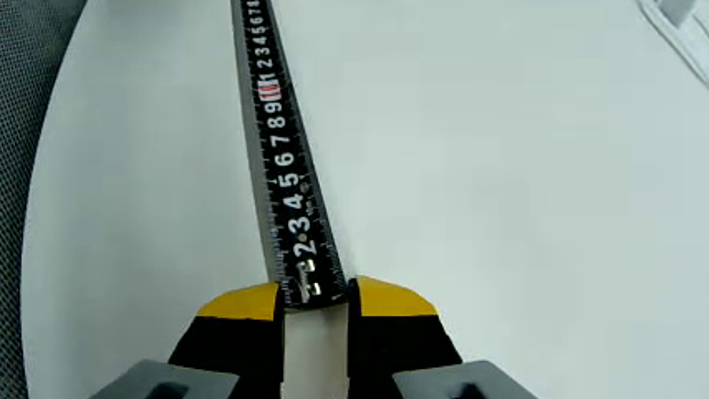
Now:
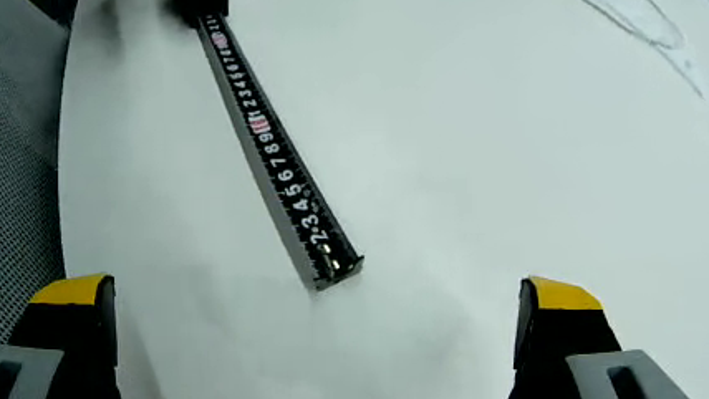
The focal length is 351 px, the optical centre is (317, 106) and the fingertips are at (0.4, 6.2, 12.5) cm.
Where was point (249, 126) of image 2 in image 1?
[256, 91]
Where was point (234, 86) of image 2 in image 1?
[251, 42]
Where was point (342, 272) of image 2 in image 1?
[322, 301]
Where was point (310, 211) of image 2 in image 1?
[302, 211]
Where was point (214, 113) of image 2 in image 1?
[224, 69]
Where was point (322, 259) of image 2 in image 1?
[299, 275]
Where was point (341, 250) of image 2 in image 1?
[327, 272]
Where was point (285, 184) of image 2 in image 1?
[281, 171]
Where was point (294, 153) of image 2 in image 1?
[300, 132]
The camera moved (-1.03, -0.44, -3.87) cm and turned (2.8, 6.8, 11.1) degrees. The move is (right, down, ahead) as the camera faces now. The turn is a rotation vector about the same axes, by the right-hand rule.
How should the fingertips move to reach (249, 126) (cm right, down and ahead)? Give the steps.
In image 1: (256, 91)
Lens distortion: small
With the camera's turn undone = (256, 91) rotated by (-2.8, -6.8, -11.1) degrees = (212, 124)
Shift in x = 212 - 249 = -37 px
Pixels from centre = 212 - 317 = -105 px
Depth = (focal length × move right - pixels from centre × move ahead) / shift = (351 × (-1.03) - (-105) × (-3.87)) / (-37) = (-361.53 - 406.35) / (-37) = -767.88 / (-37) = 20.8 cm
Right of the camera = (x - centre x) × depth / focal length = (249 - 317) × 20.8 / 351 = -4.0 cm
Down from the camera = (y - centre y) × depth / focal length = (126 - 106) × 20.8 / 351 = 1.2 cm
From the fingertips = (right, down, depth) - fingertips = (-4.0, 1.2, 20.8) - (0.4, 6.2, 12.5) = (-4.4, -5.0, 8.3) cm
Between the fingers? no
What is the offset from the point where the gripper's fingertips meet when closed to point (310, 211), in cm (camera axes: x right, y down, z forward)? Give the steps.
In image 1: (302, 211)
Lens distortion: small
With the camera's turn undone = (302, 211) rotated by (-2.8, -6.8, -11.1) degrees = (282, 236)
Shift in x = 282 - 310 = -28 px
Pixels from centre = 282 - 317 = -35 px
Depth = (focal length × move right - pixels from centre × move ahead) / shift = (351 × (-1.03) - (-35) × (-3.87)) / (-28) = (-361.53 - 135.45) / (-28) = -496.98 / (-28) = 17.7 cm
Right of the camera ≈ -0.3 cm
Down from the camera ≈ 5.5 cm
From the fingertips = (right, down, depth) - fingertips = (-0.3, 5.5, 17.7) - (0.4, 6.2, 12.5) = (-0.7, -0.7, 5.2) cm
Between the fingers? no
